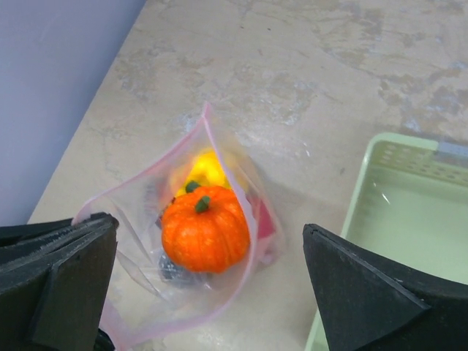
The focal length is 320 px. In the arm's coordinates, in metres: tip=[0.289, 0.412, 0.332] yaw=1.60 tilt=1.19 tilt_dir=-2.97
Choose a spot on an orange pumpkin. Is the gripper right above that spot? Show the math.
Orange pumpkin: at (206, 237)
Where the gripper would land: (289, 274)
Gap right in the image ~ -0.036 m
Gap up in the image ~ 0.016 m
Image right, in the arm's axes = (cos(yaw), sin(yaw)) = (cos(1.60), sin(1.60)) = (-0.029, 1.000)
Image up, in the arm's axes = (-sin(yaw), cos(yaw)) = (-1.000, -0.029)
Move = gap right * image right + gap up * image up = -0.036 * (-0.029, 1.000) + 0.016 * (-1.000, -0.029) = (-0.015, -0.036) m
New position = tip + move = (0.289, 0.412) + (-0.015, -0.036) = (0.274, 0.376) m
Length of the move = sqrt((-0.015)**2 + (-0.036)**2) = 0.039 m
Lined up (within 0.02 m)? 0.039 >= 0.02, so no
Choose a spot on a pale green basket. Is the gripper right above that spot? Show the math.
Pale green basket: at (432, 216)
Where the gripper would land: (289, 274)
Gap right in the image ~ 0.178 m
Gap up in the image ~ 0.064 m
Image right, in the arm's axes = (cos(yaw), sin(yaw)) = (cos(1.60), sin(1.60)) = (-0.029, 1.000)
Image up, in the arm's axes = (-sin(yaw), cos(yaw)) = (-1.000, -0.029)
Move = gap right * image right + gap up * image up = 0.178 * (-0.029, 1.000) + 0.064 * (-1.000, -0.029) = (-0.069, 0.176) m
New position = tip + move = (0.289, 0.412) + (-0.069, 0.176) = (0.220, 0.588) m
Length of the move = sqrt((-0.069)**2 + 0.176**2) = 0.189 m
Lined up (within 0.02 m)? 0.189 >= 0.02, so no
